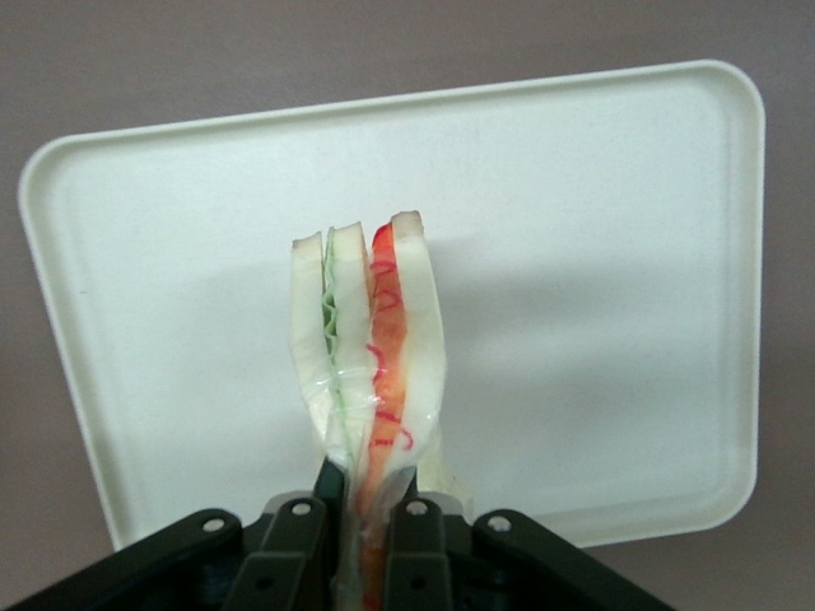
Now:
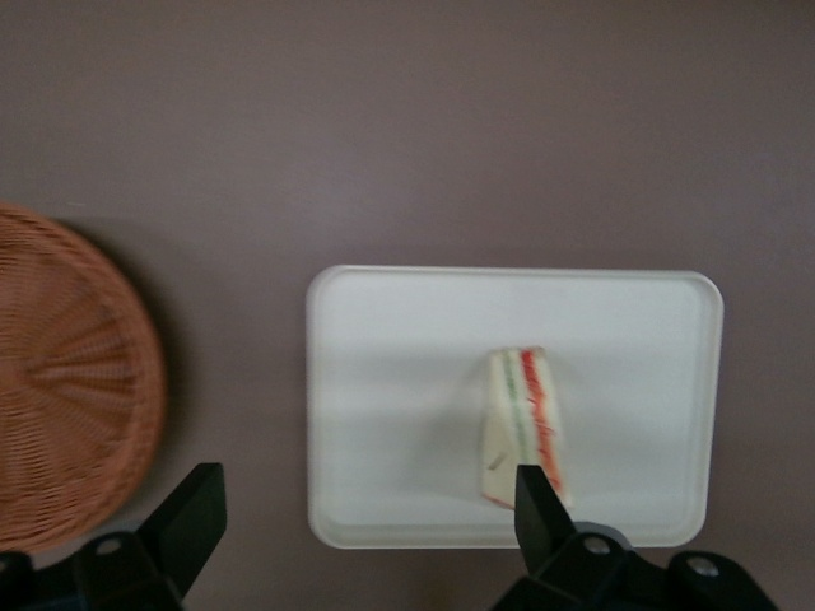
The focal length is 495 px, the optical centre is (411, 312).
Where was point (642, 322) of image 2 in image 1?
[623, 168]
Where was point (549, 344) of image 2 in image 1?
[463, 229]
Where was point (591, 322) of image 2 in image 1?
[532, 180]
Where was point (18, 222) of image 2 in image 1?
out of view
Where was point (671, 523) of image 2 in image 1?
[702, 494]
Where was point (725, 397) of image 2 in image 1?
[777, 281]
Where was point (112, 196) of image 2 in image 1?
out of view
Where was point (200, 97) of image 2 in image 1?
out of view
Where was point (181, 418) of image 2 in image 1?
out of view
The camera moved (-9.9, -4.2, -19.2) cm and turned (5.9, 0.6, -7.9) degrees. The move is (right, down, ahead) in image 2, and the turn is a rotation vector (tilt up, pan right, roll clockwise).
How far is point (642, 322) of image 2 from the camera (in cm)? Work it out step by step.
Same point in image 1: (623, 168)
Lens distortion: small
With the camera's turn undone = (623, 168) rotated by (-5.9, -0.6, 7.9) degrees = (626, 251)
Shift in y = 251 - 322 = -71 px
Pixels from centre = 251 - 312 = -61 px
Depth = (focal length * move down - pixels from centre * move ahead) / shift = (495 * (-4.2) - (-61) * (-19.2)) / (-71) = (-2079 - 1171.2) / (-71) = -3250.2 / (-71) = 45.8 cm
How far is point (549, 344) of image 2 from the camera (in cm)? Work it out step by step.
Same point in image 1: (463, 229)
Lens distortion: small
With the camera's turn undone = (463, 229) rotated by (-5.9, -0.6, 7.9) degrees = (465, 288)
Shift in x = 465 - 549 = -84 px
Pixels from centre = 465 - 411 = 54 px
Depth = (focal length * move right - pixels from centre * move ahead) / shift = (495 * (-9.9) - 54 * (-19.2)) / (-84) = (-4900.5 - (-1036.8)) / (-84) = -3863.7 / (-84) = 46.0 cm
